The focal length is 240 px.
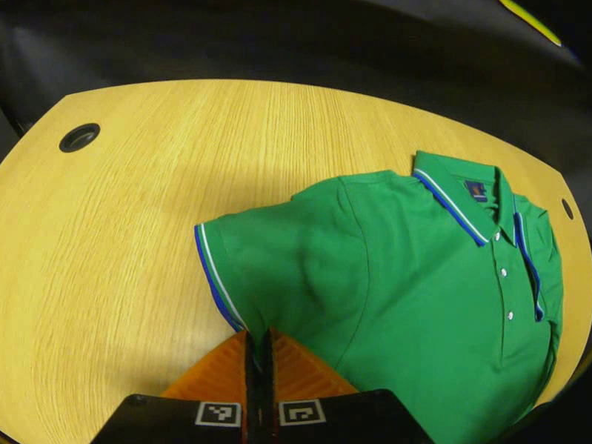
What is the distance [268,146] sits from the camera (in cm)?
18.5

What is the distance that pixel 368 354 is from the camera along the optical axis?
0.12 meters

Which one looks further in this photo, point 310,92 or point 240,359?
point 310,92

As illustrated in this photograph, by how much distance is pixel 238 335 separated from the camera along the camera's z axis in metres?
0.11

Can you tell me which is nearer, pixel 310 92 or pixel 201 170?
pixel 201 170

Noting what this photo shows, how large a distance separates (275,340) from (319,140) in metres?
0.18

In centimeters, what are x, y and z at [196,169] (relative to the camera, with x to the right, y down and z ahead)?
(-7.4, -4.6, 16.3)

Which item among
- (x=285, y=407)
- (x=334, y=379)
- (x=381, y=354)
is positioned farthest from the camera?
(x=381, y=354)

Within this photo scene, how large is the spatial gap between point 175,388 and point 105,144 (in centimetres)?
23.7

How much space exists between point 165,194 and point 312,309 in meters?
0.13

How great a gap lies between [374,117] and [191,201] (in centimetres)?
22.6

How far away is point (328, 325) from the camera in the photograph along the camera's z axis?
12.9cm

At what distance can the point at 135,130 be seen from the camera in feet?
0.57

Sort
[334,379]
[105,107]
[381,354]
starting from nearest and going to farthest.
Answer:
1. [334,379]
2. [381,354]
3. [105,107]

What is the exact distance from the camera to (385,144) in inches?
8.60

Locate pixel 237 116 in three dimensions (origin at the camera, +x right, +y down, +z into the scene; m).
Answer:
(-0.052, -0.116, 0.200)

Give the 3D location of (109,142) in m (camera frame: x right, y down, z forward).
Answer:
(-0.175, -0.093, 0.163)

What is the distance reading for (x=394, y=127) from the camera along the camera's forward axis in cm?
24.0

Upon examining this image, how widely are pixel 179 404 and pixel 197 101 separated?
27.7 cm

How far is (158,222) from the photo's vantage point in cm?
14.0

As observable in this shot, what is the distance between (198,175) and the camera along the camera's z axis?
0.528 ft

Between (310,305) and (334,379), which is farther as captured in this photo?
(310,305)

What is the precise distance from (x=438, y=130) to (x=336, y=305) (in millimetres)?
311
